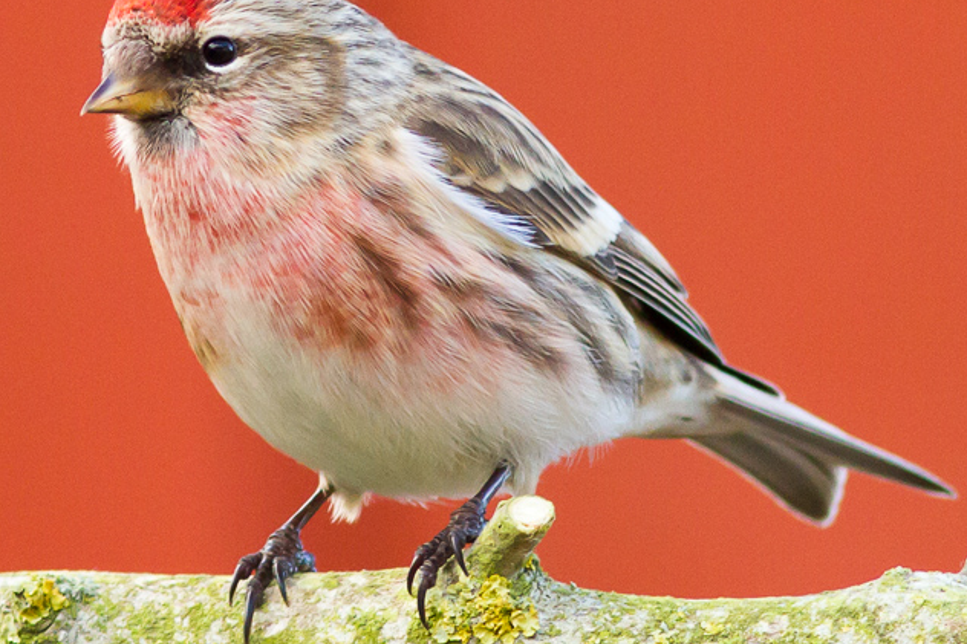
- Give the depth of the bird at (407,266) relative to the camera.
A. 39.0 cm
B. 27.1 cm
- B
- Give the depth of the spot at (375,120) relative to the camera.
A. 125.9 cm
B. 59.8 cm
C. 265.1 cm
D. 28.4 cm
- D
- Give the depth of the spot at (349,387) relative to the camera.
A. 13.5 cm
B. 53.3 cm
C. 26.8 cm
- C
